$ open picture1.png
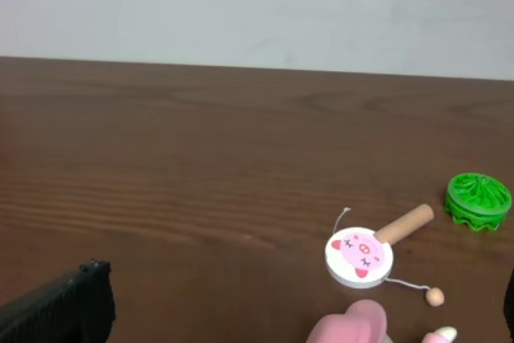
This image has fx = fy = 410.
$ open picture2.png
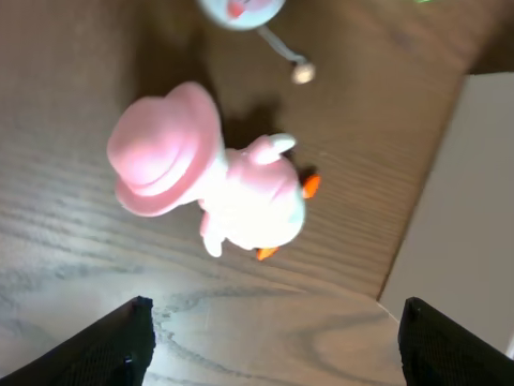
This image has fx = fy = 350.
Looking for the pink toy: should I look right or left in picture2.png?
Left.
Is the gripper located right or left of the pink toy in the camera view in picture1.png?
Left.
